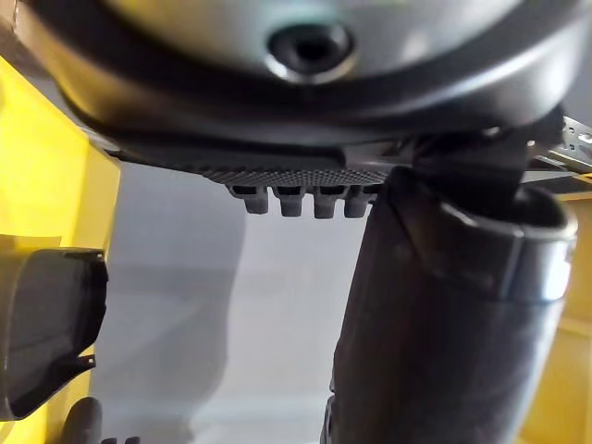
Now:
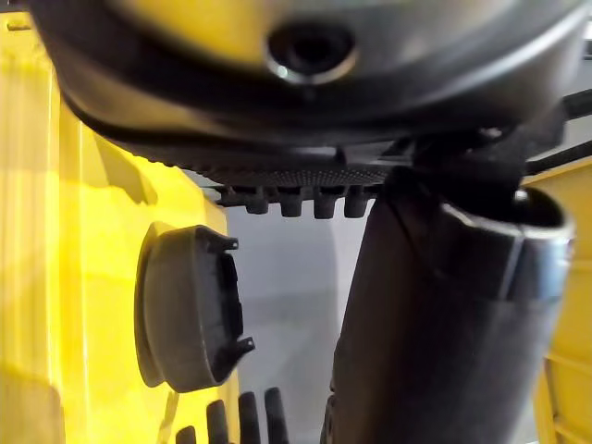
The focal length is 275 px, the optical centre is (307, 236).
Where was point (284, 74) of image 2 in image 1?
moved
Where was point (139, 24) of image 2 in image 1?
on the gripper
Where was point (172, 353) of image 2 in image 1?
out of view
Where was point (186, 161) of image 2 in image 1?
on the gripper
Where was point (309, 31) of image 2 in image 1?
on the gripper
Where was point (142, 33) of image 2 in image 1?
on the gripper
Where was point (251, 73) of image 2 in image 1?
on the gripper
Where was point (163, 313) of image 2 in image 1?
out of view
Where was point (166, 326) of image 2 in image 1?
out of view
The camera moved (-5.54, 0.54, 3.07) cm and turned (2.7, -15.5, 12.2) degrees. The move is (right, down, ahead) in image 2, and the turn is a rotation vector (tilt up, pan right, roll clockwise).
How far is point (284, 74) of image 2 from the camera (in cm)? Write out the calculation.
In image 1: it moved, so can't triangulate
Estimated depth ≈ 4.2 cm
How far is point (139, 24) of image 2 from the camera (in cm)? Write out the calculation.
In image 1: it moves with the camera, so can't triangulate
Estimated depth ≈ 3.7 cm
